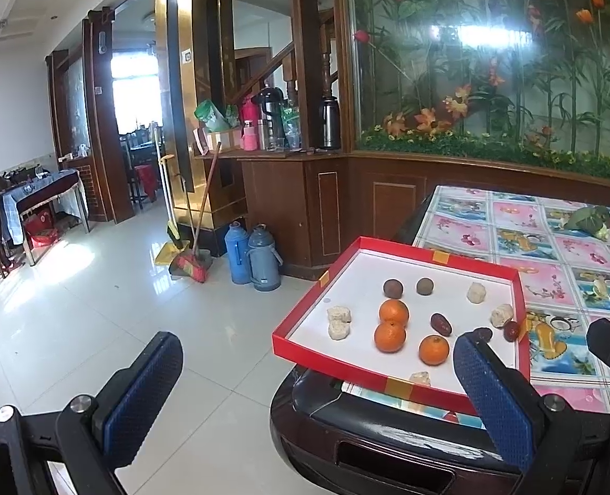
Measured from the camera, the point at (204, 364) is 1.339 m away.
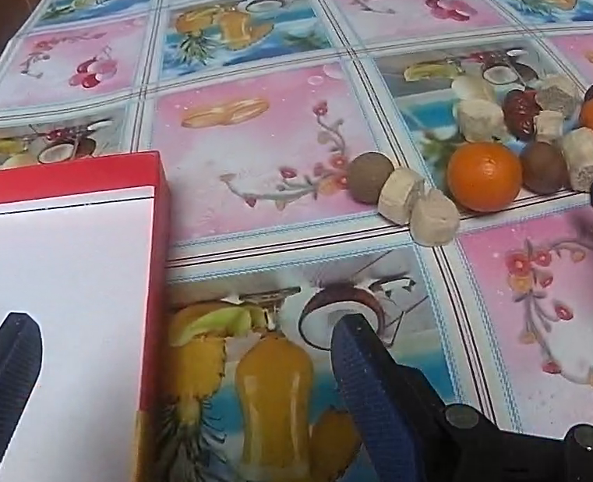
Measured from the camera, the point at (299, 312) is 0.191 m away.
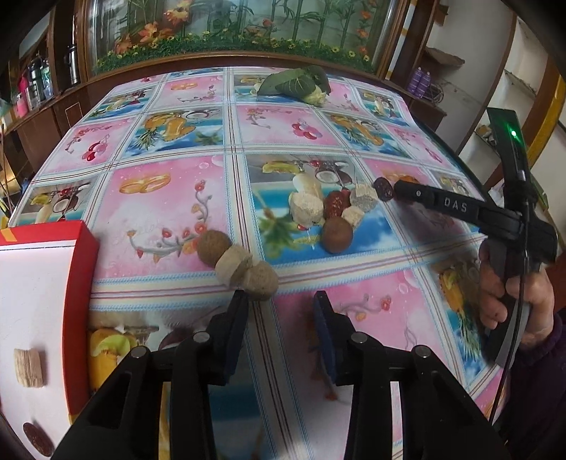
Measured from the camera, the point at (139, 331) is 0.103 m away.
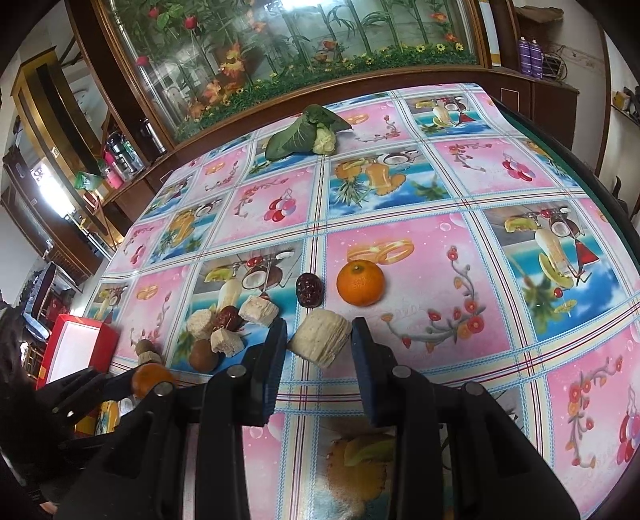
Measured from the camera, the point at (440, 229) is 0.184 m away.
